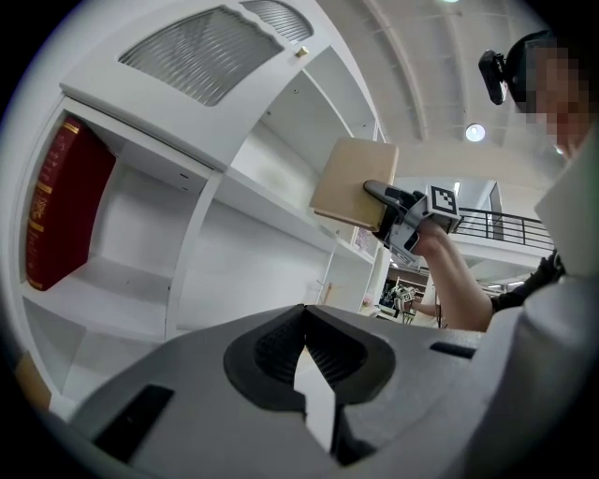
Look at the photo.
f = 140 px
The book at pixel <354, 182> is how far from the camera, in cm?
28.7
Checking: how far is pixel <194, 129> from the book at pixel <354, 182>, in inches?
11.6
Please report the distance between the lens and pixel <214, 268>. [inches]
15.0
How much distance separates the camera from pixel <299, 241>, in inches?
23.8
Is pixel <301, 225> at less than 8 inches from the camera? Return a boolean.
False
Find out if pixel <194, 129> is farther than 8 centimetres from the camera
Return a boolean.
True
